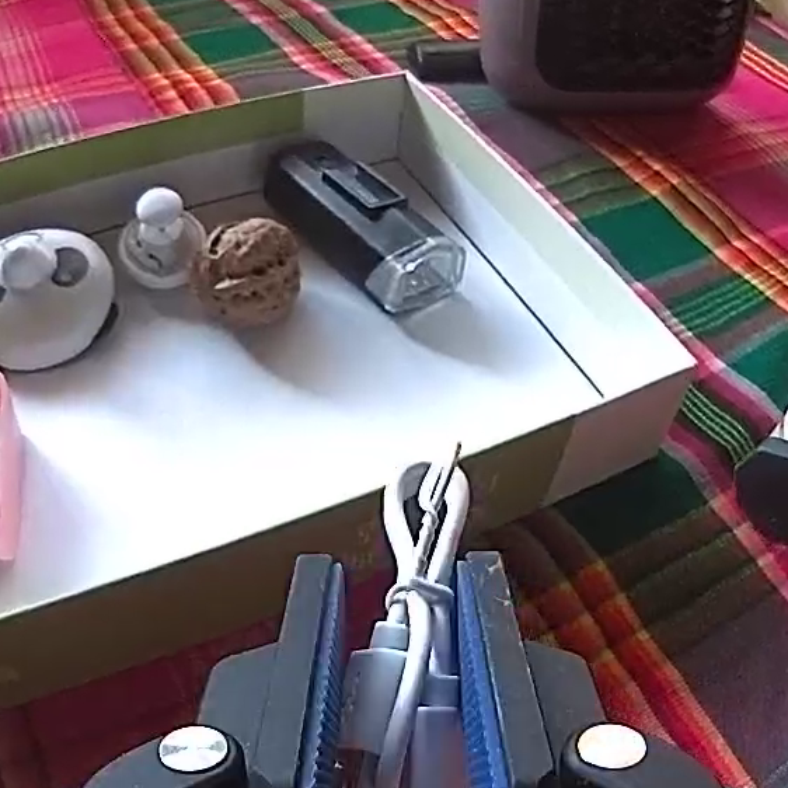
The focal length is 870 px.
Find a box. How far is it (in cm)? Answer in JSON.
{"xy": [197, 454], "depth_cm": 20.6}
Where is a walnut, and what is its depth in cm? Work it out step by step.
Location: (251, 264)
Edges: (246, 218), (246, 327)
Span in the image = 327 - 218 = 109 px
Real span ≈ 2.9 cm
Distance = focal length * real span / span in the image = 870 * 2.9 / 109 = 23.1 cm
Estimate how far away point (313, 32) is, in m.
0.381
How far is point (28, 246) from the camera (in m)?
0.214
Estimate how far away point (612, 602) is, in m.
0.186
